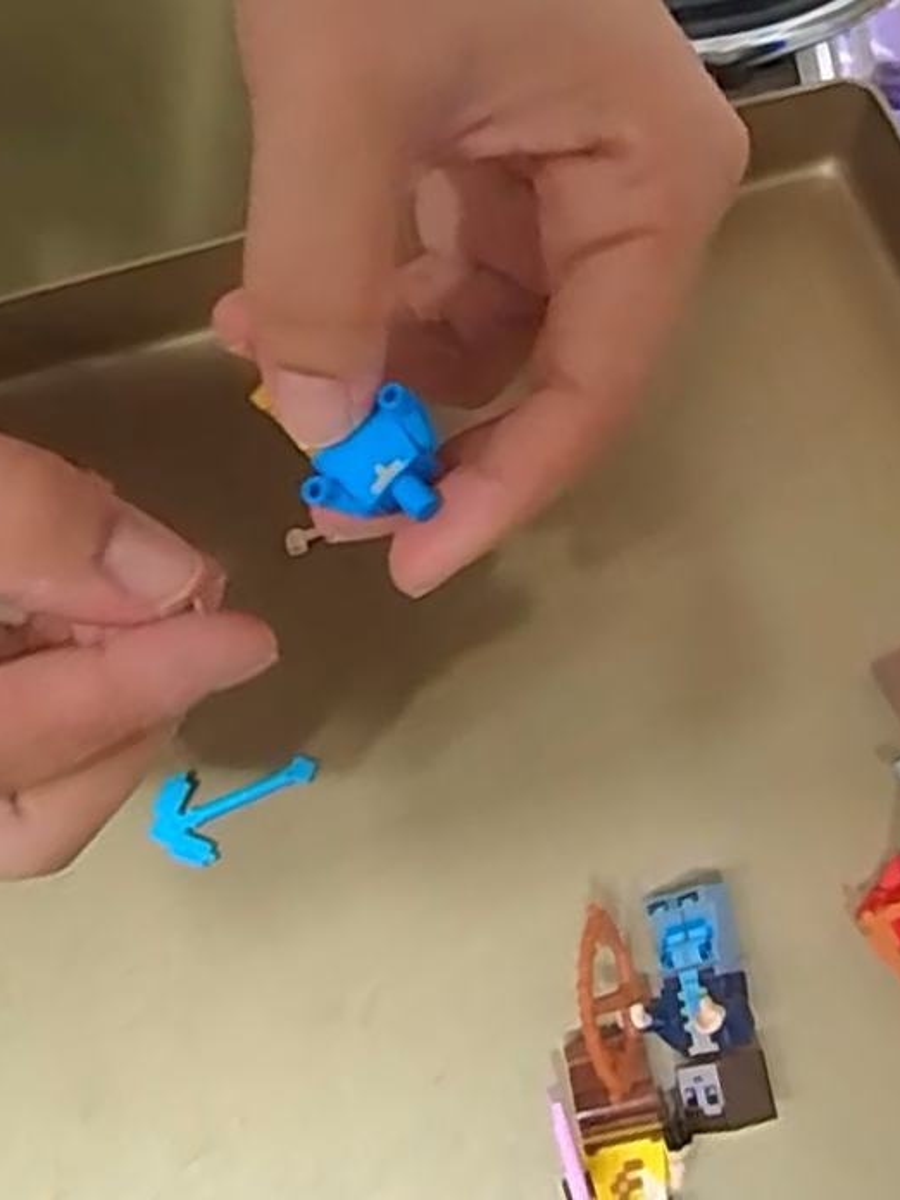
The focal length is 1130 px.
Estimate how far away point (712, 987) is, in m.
0.20
